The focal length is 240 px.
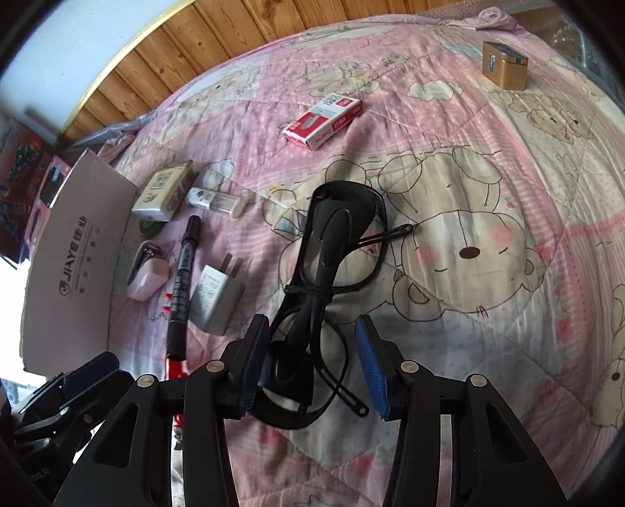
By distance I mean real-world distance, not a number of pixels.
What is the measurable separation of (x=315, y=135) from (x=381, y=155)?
0.059 metres

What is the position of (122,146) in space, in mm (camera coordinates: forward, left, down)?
(444, 497, -299)

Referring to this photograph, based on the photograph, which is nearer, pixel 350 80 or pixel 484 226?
pixel 484 226

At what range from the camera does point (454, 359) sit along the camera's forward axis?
105mm

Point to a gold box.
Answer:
(504, 64)

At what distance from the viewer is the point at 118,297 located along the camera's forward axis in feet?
0.750

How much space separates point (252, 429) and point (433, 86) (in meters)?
0.346

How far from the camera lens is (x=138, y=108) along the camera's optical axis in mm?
449

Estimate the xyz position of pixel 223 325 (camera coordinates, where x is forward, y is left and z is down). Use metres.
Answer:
(0.155, 0.059, 0.046)

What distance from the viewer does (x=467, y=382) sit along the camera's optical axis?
64 millimetres

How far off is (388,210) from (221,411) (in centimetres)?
14.4

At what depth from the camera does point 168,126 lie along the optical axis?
376 millimetres

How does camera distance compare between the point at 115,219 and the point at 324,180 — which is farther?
the point at 115,219

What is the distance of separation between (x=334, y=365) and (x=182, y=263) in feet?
0.468

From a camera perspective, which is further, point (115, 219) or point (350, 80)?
point (115, 219)

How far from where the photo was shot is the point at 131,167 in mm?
372

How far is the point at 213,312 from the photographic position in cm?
14.8

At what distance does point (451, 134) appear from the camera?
15.5 cm
